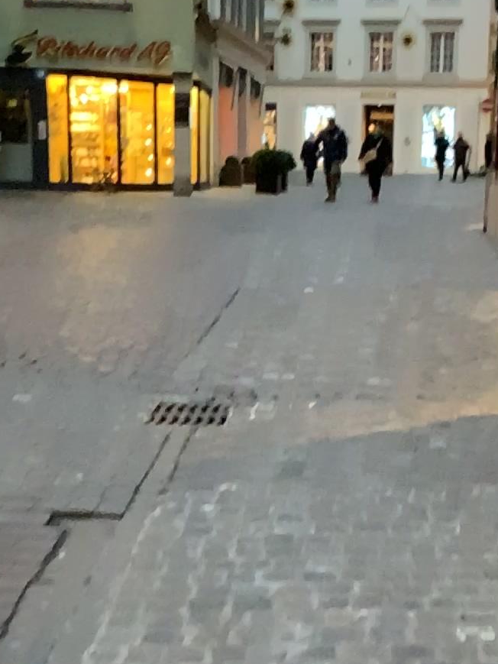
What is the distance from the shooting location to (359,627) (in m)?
3.06

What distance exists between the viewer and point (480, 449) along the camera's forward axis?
4534 mm

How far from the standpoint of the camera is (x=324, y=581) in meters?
3.38

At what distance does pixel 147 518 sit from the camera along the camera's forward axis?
153 inches

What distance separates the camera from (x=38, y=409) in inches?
190
